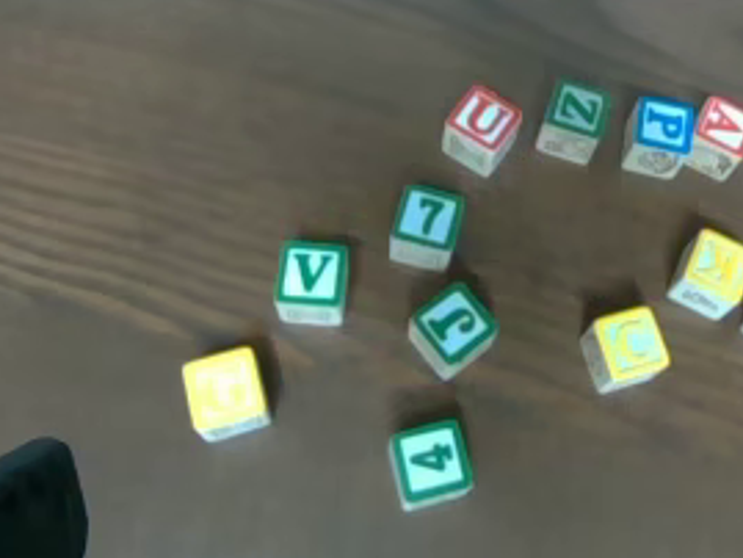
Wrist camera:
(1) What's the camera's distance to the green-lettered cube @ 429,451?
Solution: 38.6 cm or so.
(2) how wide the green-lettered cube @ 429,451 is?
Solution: 3.2 cm or so.
